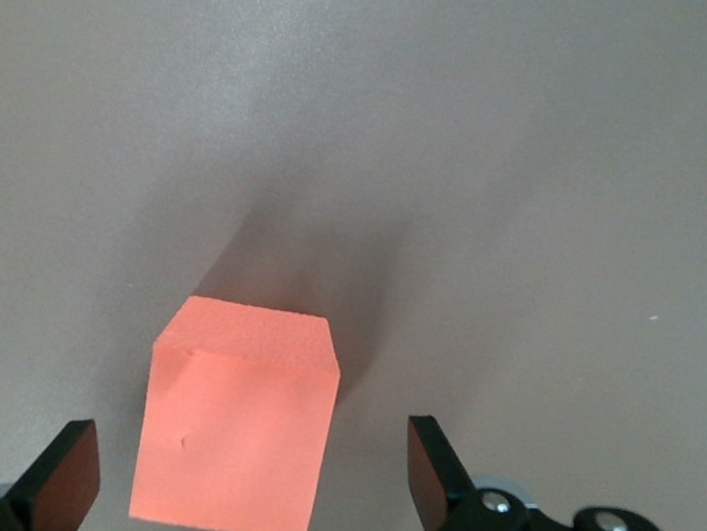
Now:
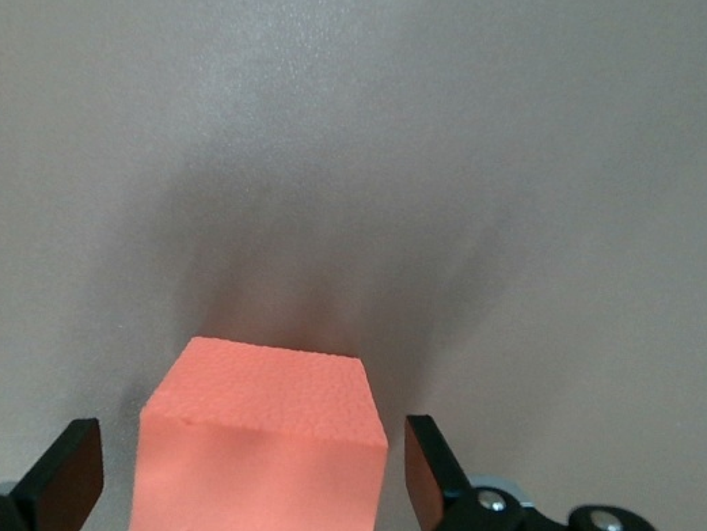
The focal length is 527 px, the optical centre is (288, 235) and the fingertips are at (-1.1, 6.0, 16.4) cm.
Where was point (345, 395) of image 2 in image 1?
[311, 341]
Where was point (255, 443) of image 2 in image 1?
[239, 370]
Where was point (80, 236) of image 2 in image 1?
[99, 210]
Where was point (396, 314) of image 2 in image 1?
[357, 283]
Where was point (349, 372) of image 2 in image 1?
[316, 327]
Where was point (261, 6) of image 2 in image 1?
[256, 26]
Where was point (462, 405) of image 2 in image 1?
[408, 359]
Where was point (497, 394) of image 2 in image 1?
[438, 351]
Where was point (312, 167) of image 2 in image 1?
[293, 160]
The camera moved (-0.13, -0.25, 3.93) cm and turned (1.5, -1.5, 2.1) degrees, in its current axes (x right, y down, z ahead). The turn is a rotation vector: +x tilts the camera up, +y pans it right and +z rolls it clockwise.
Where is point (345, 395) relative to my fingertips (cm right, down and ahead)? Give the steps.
In image 1: (311, 341)
Lens distortion: small
With the camera's turn undone = (311, 341) rotated by (-1.5, 1.5, -2.1) degrees = (329, 354)
Parallax in y = 354 − 395 = -41 px
Pixels from centre = 354 − 235 = 119 px
Depth = (focal length × move down − pixels from centre × move ahead) / parallax = (527 × (-0.25) − 119 × 3.93) / (-41) = (-131.75 − 467.67) / (-41) = -599.42 / (-41) = 14.6 cm
Right of the camera = (x − centre x) × depth / focal length = (345 − 288) × 14.6 / 527 = 1.6 cm
Down from the camera = (y − centre y) × depth / focal length = (395 − 235) × 14.6 / 527 = 4.4 cm
Offset = (right, down, depth) − fingertips = (1.6, 4.4, 14.6) − (-1.1, 6.0, 16.4) = (2.7, -1.6, -1.8) cm
Would the fingertips close on that exact spot? maybe
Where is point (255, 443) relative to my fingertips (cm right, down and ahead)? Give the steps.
In image 1: (239, 370)
Lens distortion: small
With the camera's turn undone = (239, 370) rotated by (-1.5, 1.5, -2.1) degrees = (258, 386)
Parallax in y = 386 − 443 = -57 px
Pixels from centre = 386 − 235 = 151 px
Depth = (focal length × move down − pixels from centre × move ahead) / parallax = (527 × (-0.25) − 151 × 3.93) / (-57) = (-131.75 − 593.43) / (-57) = -725.18 / (-57) = 12.7 cm
Right of the camera = (x − centre x) × depth / focal length = (255 − 288) × 12.7 / 527 = -0.8 cm
Down from the camera = (y − centre y) × depth / focal length = (443 − 235) × 12.7 / 527 = 5.0 cm
Offset = (right, down, depth) − fingertips = (-0.8, 5.0, 12.7) − (-1.1, 6.0, 16.4) = (0.3, -1.0, -3.7) cm
Would the fingertips close on that exact spot? maybe
